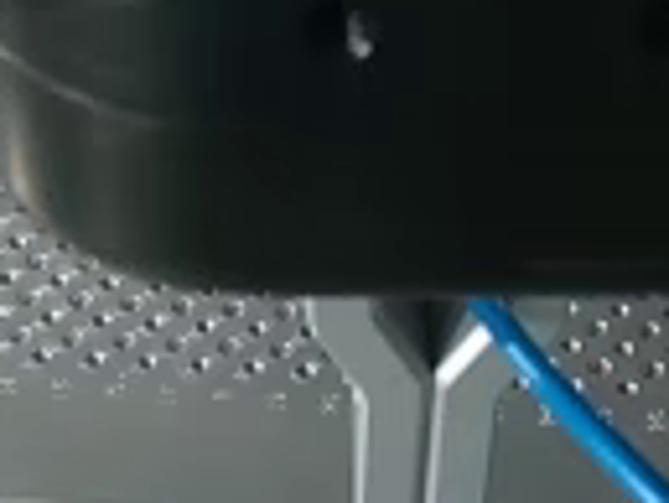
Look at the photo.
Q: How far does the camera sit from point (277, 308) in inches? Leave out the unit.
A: 24
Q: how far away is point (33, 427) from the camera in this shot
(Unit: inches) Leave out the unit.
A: 22
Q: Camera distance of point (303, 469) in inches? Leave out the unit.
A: 22
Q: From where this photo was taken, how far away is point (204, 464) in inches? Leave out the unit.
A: 22
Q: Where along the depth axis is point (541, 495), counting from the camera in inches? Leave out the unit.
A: 22
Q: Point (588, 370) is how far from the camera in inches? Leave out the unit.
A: 23
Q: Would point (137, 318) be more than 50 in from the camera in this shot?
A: No
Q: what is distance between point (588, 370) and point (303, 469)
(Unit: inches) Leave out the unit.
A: 5
